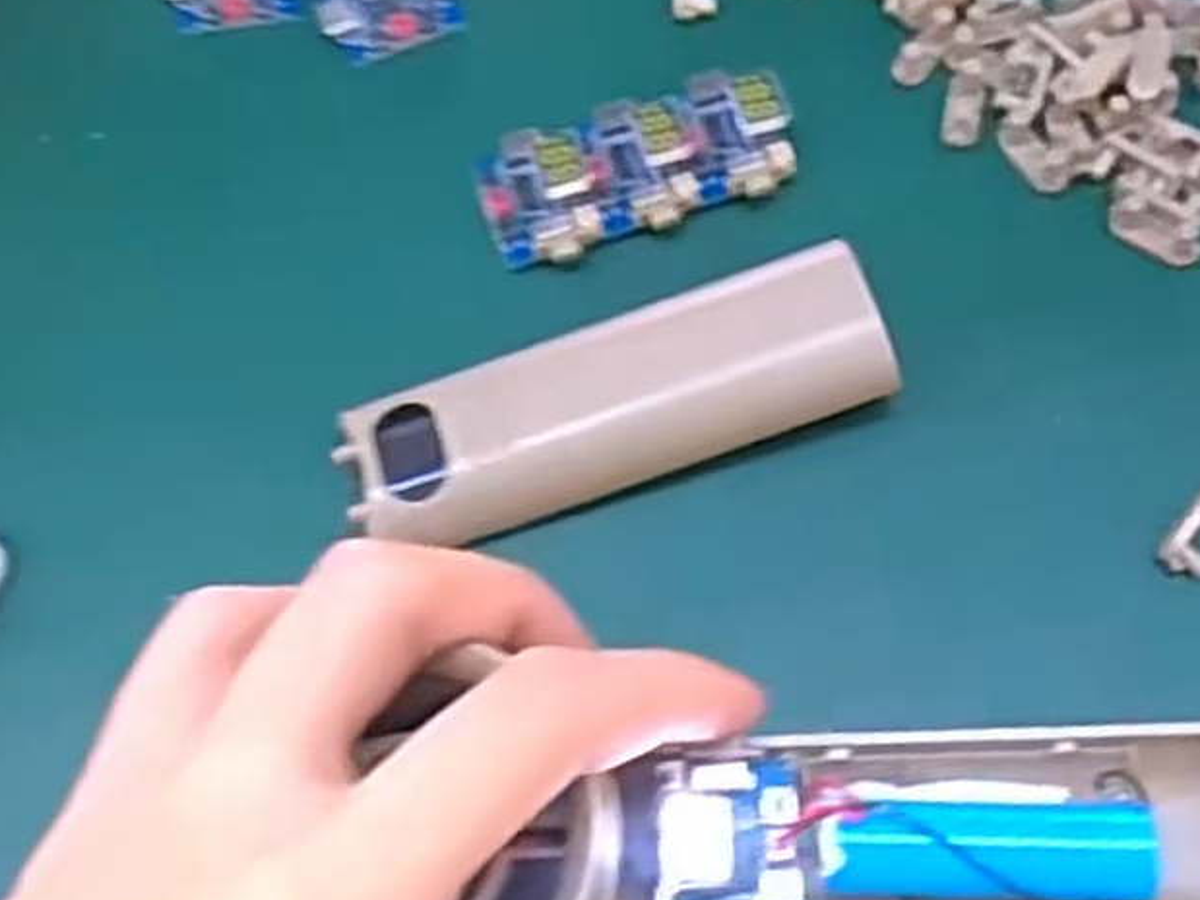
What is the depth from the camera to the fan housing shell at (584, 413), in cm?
27.8
